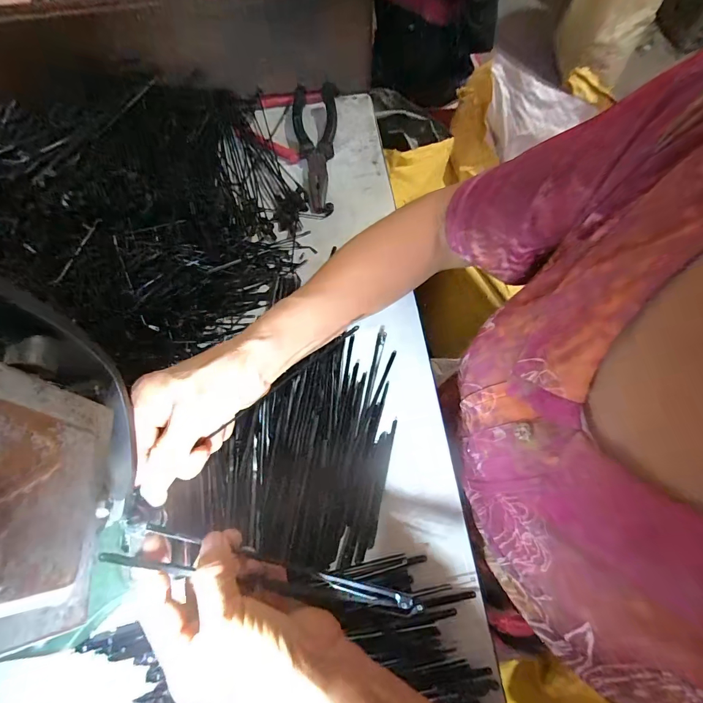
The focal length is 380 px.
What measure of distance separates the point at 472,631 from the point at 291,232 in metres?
0.384

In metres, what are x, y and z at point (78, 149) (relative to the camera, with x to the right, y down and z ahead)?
(-0.267, -0.198, 0.373)

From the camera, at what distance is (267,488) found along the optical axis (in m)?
0.305

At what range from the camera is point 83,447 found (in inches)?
6.26

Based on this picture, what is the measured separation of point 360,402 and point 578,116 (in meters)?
0.713

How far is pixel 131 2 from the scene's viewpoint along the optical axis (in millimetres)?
399

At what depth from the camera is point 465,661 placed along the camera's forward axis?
255 millimetres

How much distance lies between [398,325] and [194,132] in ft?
1.088

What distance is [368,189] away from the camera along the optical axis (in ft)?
1.442

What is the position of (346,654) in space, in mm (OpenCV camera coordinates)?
(-3, 156, 196)

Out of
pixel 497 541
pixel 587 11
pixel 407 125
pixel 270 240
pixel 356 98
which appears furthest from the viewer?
pixel 587 11

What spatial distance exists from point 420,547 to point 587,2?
1928 mm

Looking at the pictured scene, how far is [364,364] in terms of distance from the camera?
35.0cm

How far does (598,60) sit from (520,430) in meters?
1.919

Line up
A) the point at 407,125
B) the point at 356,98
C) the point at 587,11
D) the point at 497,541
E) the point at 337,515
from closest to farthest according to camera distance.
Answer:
the point at 497,541, the point at 337,515, the point at 356,98, the point at 407,125, the point at 587,11

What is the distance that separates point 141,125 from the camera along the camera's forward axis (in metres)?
0.411

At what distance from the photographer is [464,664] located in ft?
0.836

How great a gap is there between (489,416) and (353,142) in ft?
1.226

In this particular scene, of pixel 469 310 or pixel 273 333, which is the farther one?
pixel 469 310

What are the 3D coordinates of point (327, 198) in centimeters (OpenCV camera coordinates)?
(-2.6, -17.2, 42.7)

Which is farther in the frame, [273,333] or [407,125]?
[407,125]

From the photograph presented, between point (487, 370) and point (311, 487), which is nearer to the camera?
point (487, 370)

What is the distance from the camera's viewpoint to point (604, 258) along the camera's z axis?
0.203 m
